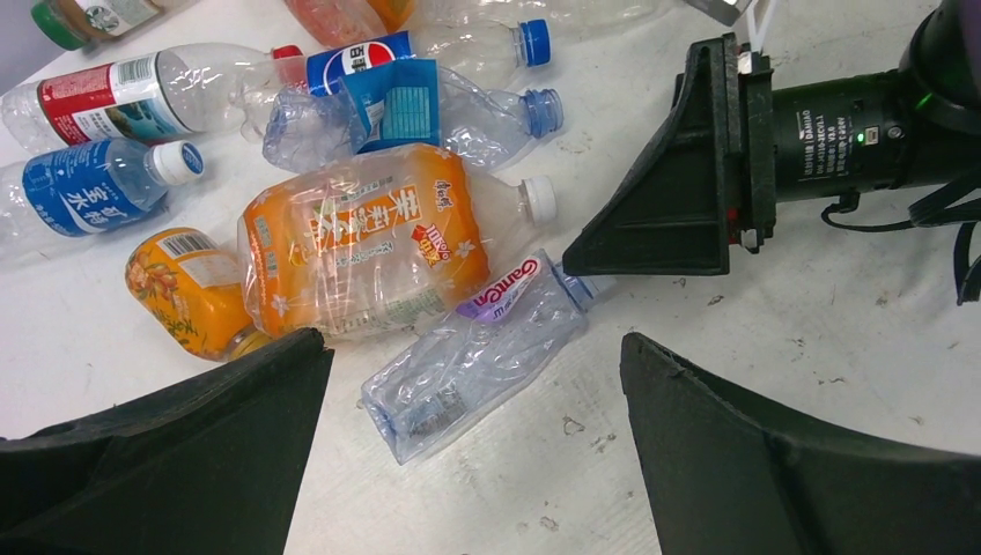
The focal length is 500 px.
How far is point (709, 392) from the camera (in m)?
0.094
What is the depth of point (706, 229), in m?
0.228
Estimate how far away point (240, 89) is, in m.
0.374
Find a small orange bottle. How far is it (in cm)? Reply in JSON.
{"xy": [182, 274], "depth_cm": 32.3}
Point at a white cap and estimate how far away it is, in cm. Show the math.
Location: (178, 162)
Edges: (173, 143), (184, 183)
Size in the image = √((184 − 173)² + (183 − 143)²) = 41 px
True size ≈ 3.0 cm
Distance from the camera = focal length × true size ÷ size in the image = 500 × 3.0 ÷ 41 = 36.6 cm
